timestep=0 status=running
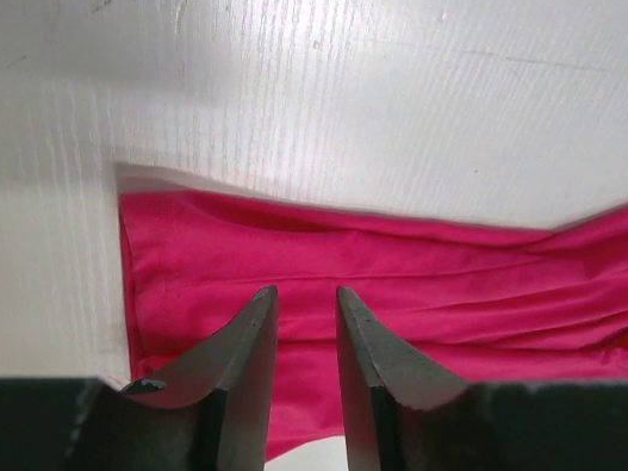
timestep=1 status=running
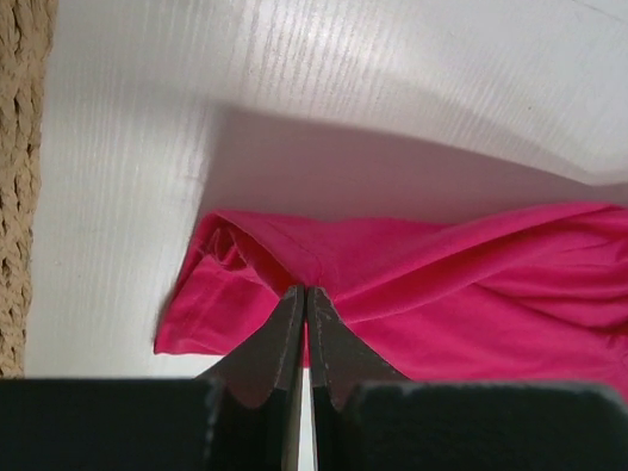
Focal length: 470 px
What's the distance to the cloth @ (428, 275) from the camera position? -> around 11.7 inches
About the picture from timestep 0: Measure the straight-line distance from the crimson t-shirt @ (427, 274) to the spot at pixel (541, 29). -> around 5.1 inches
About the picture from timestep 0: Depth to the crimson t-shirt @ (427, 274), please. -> around 10.3 inches
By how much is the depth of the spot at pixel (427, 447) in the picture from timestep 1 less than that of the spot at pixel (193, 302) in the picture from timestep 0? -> 7.7 inches
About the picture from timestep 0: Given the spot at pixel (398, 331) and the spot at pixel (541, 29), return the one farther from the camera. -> the spot at pixel (398, 331)
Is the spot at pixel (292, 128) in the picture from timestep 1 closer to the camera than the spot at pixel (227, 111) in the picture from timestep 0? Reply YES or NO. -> NO
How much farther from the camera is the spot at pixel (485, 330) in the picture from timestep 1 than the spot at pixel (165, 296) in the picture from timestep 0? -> 5.3 inches
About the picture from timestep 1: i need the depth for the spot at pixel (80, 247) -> around 9.9 inches
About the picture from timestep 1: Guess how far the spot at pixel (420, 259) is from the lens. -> around 11.2 inches
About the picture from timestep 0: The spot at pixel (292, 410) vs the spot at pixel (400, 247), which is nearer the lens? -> the spot at pixel (400, 247)
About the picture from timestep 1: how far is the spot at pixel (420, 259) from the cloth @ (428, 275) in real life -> around 0.8 inches
